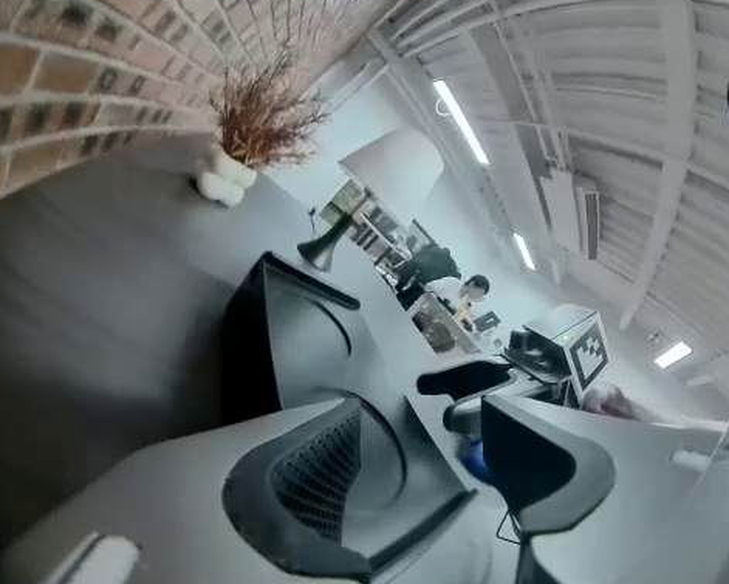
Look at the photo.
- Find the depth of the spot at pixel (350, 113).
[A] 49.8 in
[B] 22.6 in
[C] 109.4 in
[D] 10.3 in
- C
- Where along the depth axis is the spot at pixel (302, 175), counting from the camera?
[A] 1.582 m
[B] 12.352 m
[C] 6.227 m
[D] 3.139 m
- D
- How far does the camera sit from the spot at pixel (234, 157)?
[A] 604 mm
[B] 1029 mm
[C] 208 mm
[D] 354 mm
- D
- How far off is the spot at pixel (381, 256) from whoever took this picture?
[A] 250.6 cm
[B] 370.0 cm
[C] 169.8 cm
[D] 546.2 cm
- B
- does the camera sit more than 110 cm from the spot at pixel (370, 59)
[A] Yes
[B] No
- A
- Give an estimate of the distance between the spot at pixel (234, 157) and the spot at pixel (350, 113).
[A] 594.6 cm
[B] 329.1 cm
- B
